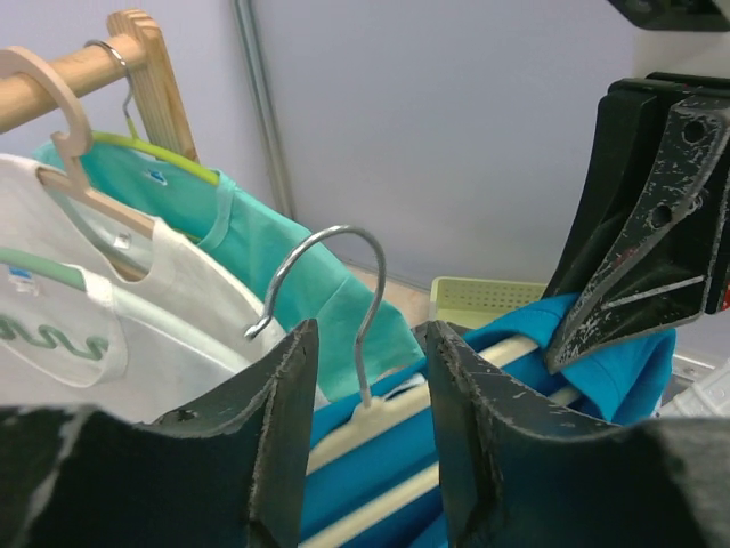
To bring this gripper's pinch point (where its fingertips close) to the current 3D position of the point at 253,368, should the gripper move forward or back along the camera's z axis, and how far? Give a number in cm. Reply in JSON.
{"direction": "back", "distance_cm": 4.7}

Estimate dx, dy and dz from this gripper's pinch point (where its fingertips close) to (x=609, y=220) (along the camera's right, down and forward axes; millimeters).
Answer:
(105, -43, 47)

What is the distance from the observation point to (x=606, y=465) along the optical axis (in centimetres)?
4.3

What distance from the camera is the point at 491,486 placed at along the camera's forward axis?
2.92 inches

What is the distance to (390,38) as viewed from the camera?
0.67 meters

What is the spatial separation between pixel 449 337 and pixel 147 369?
0.28m

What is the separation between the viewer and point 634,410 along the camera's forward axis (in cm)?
24.8

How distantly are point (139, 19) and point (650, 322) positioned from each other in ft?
1.38

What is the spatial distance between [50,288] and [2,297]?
74 mm

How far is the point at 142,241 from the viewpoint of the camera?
0.40 metres

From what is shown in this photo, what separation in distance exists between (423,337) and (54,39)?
64.6 centimetres

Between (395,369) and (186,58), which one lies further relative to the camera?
(186,58)

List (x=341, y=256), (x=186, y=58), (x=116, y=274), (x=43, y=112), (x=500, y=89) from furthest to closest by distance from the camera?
1. (x=341, y=256)
2. (x=186, y=58)
3. (x=500, y=89)
4. (x=116, y=274)
5. (x=43, y=112)

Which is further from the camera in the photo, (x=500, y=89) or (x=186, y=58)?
(x=186, y=58)

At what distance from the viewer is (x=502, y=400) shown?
0.08 m

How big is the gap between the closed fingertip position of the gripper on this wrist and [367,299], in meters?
0.27

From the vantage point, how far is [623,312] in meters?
0.20

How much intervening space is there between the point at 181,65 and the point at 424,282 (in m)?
0.60

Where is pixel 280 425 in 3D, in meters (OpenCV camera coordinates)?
(-0.020, 0.033, 0.096)

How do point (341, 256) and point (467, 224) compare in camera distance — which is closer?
point (467, 224)

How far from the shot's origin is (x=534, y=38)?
571 millimetres

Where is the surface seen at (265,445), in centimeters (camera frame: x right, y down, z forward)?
(-2.0, 3.3, 8.5)

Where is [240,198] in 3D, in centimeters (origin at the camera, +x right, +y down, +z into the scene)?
(-11.1, -6.5, 37.7)

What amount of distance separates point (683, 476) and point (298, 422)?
0.10 m

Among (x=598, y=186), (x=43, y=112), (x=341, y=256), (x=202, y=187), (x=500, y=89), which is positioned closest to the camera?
(x=598, y=186)

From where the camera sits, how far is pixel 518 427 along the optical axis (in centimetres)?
6.6

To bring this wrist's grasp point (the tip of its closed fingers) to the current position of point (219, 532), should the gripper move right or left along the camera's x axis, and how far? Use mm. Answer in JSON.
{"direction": "left", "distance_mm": 24}
